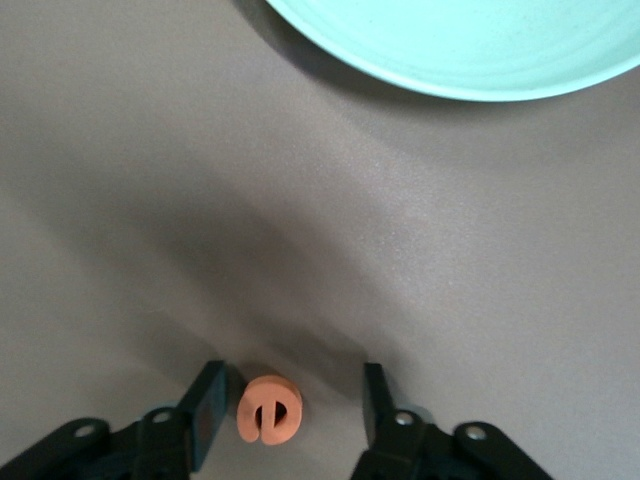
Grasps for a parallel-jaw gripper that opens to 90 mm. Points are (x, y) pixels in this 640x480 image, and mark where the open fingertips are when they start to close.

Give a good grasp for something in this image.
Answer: [[212, 402], [329, 408]]

